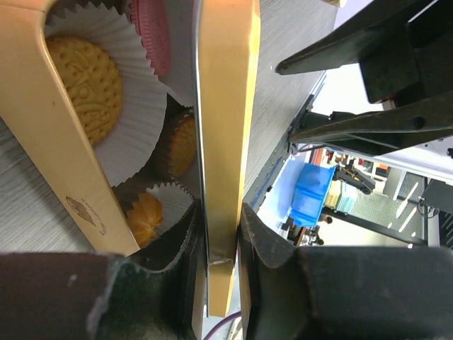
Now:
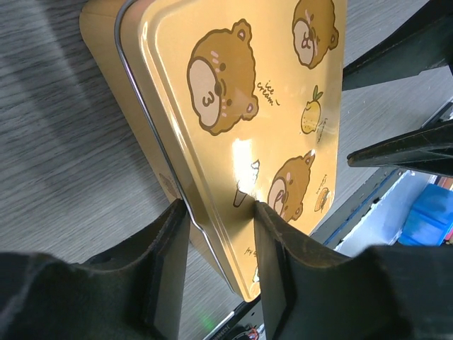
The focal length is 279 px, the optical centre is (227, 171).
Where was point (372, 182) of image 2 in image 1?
[263, 173]
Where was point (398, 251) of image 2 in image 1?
on the gripper
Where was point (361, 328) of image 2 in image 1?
on the gripper
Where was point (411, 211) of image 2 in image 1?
[296, 189]
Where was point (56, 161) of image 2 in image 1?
out of view
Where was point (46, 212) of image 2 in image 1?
out of view
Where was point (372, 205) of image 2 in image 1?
[266, 194]
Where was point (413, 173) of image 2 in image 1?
[293, 157]
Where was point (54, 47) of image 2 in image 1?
out of view
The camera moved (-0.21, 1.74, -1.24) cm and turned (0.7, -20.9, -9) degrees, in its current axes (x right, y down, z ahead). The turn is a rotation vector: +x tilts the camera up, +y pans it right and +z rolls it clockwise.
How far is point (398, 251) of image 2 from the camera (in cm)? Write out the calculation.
In image 1: it moves with the camera, so can't triangulate
Depth by eye ≈ 3.4 cm
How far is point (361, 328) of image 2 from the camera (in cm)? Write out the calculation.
In image 1: it moves with the camera, so can't triangulate
Depth by eye ≈ 4.0 cm
